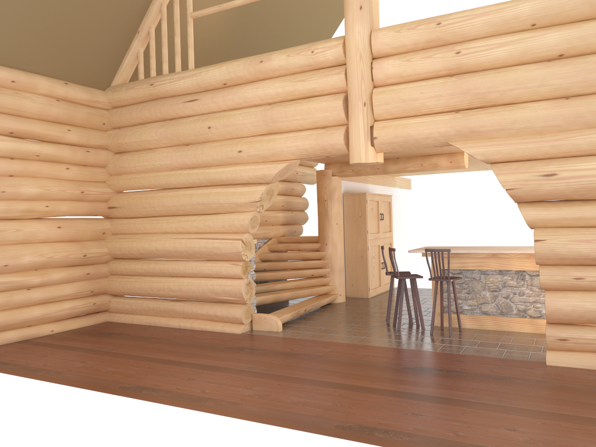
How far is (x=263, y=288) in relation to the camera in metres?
9.97

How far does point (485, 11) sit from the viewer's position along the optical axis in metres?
6.54

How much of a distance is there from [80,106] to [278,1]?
5162 millimetres

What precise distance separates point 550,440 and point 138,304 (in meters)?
7.35

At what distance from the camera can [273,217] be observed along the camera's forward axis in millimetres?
11541

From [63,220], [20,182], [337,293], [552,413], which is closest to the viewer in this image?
[552,413]

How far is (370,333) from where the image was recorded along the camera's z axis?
8092 mm

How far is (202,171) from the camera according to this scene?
28.8 ft

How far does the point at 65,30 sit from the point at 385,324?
7.25 metres

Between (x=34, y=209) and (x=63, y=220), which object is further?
(x=63, y=220)

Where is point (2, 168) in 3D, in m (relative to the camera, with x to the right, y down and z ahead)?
(-4.63, -0.86, 8.09)

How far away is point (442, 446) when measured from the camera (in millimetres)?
4051

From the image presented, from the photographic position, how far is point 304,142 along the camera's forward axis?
25.5 feet

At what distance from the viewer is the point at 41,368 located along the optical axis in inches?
262

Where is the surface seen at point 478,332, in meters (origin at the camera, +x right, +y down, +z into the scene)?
(2.80, 1.68, 7.99)

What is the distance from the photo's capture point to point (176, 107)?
356 inches

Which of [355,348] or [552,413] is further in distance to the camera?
[355,348]

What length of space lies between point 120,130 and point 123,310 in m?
3.40

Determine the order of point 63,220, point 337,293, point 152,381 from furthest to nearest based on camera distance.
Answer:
point 337,293, point 63,220, point 152,381

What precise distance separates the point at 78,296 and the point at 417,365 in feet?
20.5

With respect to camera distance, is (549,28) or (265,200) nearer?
(549,28)

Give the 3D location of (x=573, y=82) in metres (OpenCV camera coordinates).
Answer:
(3.24, -1.65, 6.07)

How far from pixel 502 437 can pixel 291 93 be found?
5.60m
